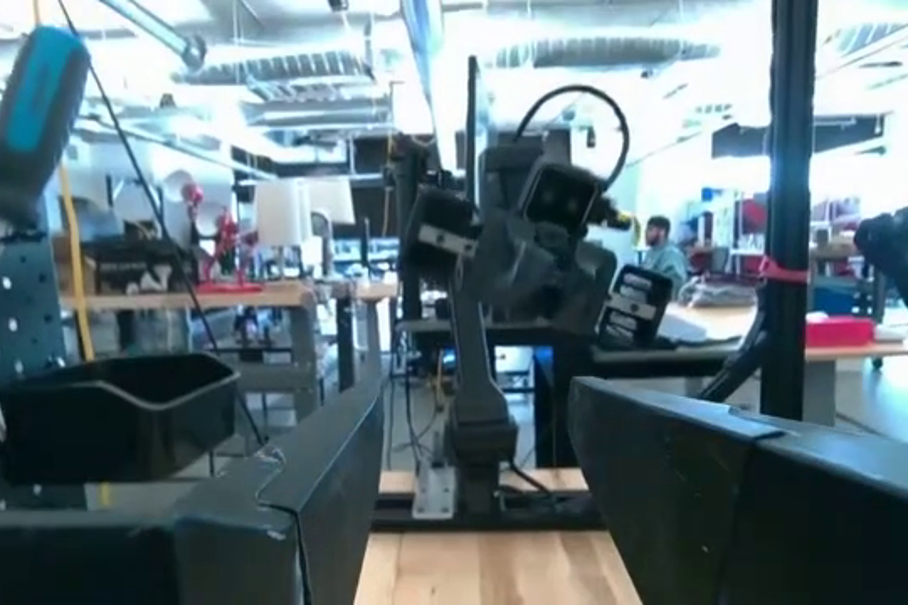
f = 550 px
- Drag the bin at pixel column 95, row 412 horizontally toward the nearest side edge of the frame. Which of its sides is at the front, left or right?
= left
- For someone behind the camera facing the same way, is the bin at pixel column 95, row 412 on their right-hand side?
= no
